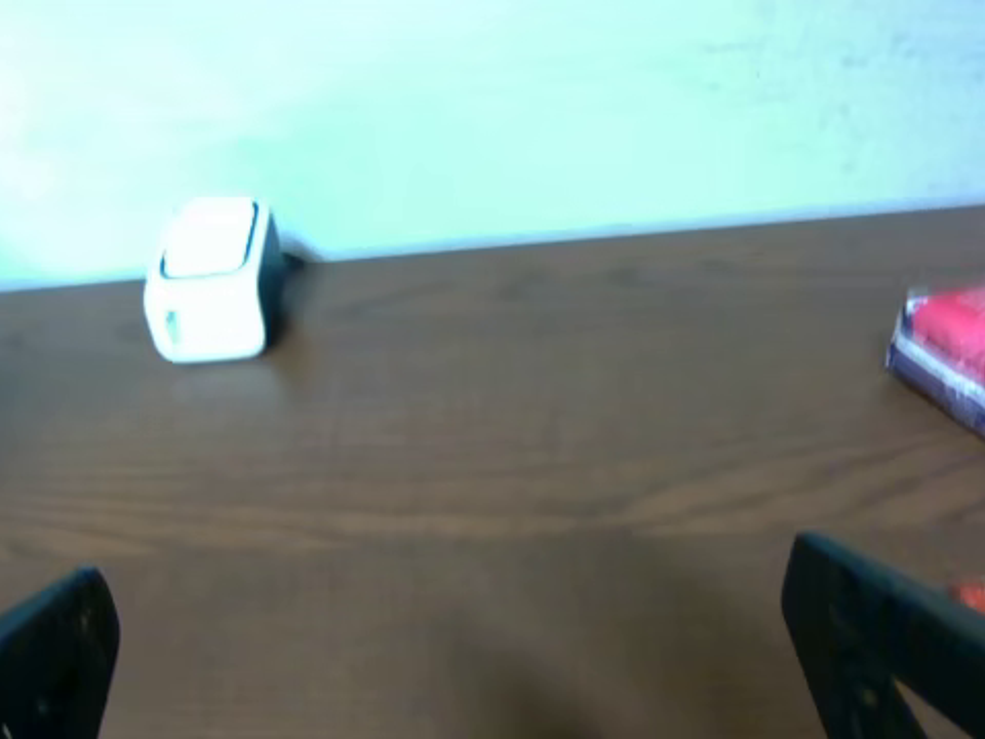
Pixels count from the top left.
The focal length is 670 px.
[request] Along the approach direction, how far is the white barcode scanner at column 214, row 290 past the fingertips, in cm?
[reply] approx. 39.8 cm
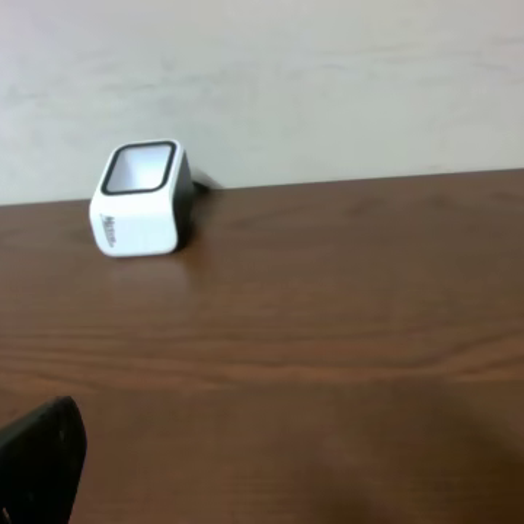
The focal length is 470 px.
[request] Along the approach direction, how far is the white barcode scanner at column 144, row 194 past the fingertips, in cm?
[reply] approx. 38.0 cm
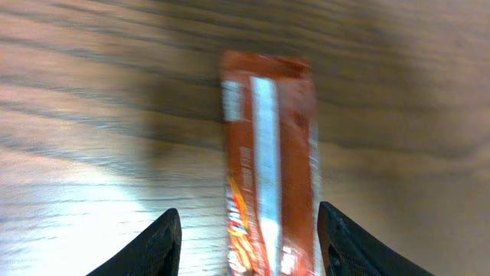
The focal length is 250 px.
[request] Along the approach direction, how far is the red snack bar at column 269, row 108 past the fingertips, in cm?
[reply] approx. 4.9 cm
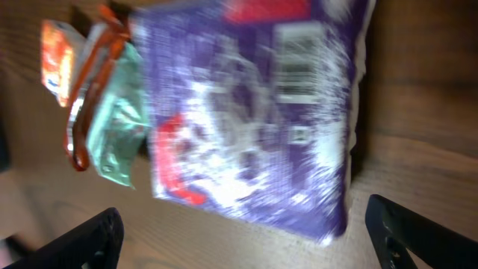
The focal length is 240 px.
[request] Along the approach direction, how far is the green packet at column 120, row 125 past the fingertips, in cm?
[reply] approx. 11.9 cm
